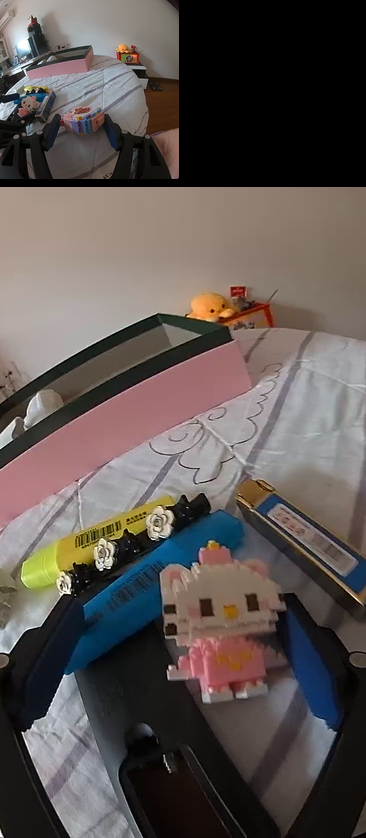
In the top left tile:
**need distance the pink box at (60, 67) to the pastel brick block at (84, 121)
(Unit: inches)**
9.6 in.

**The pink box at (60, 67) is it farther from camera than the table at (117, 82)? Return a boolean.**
True

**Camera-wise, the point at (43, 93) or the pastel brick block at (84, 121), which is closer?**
The pastel brick block at (84, 121).

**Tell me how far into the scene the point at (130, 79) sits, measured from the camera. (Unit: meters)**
0.198 m.

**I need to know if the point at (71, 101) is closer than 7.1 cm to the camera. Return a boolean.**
False

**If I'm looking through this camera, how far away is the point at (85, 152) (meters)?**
0.081 m.

